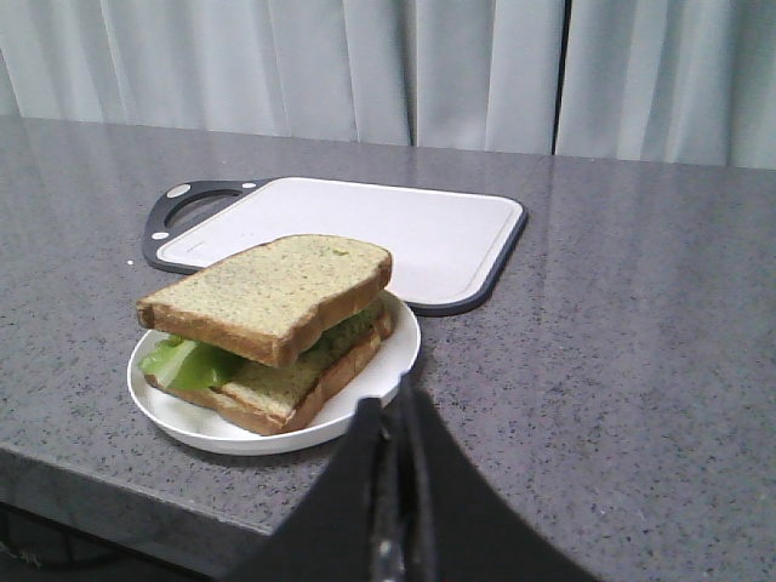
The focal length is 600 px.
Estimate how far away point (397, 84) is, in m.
0.825
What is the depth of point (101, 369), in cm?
40.6
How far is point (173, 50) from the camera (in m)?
0.937
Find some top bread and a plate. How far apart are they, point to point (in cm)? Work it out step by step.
Top bread: at (262, 303), depth ≈ 33.9 cm
Plate: at (195, 424), depth ≈ 34.6 cm
Difference across the image ≈ 8.0 cm
Depth difference = 34.6 − 33.9 = 0.7 cm
Distance = √(difference across the image² + depth difference²) = √(8.0² + 0.7²) = 8.0 cm
